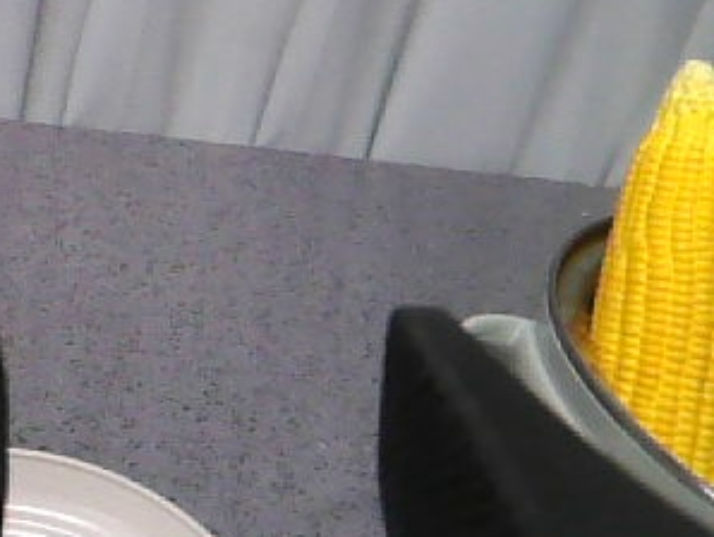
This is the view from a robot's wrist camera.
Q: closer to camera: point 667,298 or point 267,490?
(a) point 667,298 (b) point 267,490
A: a
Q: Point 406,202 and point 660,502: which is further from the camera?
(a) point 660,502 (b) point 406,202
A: b
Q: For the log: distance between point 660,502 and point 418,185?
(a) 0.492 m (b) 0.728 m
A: b
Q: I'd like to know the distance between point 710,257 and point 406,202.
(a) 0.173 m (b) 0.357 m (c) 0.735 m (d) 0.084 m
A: b
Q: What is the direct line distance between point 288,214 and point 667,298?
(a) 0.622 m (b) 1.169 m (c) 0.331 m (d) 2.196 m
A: c
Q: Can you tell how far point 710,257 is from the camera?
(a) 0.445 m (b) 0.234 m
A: a
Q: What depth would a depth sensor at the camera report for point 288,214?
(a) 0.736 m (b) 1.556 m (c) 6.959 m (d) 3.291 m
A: a
